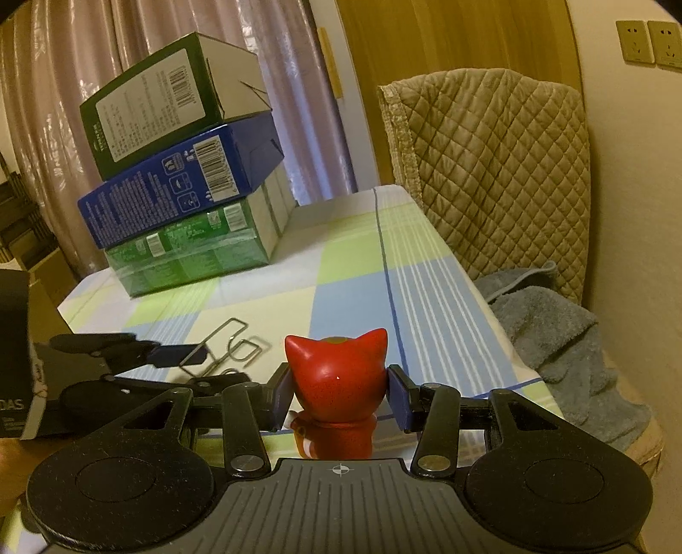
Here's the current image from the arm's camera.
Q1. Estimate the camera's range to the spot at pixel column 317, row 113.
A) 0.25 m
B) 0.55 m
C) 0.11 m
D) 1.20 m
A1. D)

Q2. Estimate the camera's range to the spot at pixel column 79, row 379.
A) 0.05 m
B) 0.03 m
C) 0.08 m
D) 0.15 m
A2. D)

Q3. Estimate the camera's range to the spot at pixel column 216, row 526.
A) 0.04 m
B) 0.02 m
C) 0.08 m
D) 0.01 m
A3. A)

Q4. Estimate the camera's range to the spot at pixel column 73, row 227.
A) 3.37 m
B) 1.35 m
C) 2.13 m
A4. B)

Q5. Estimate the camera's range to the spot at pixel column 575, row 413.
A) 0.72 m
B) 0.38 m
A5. B)

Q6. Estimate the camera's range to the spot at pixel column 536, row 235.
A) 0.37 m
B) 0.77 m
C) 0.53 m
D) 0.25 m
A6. C)

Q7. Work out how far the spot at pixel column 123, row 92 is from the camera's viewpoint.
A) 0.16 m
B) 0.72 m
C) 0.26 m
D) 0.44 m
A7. C)

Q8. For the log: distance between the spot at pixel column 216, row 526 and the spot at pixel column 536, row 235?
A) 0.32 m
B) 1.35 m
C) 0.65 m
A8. C)

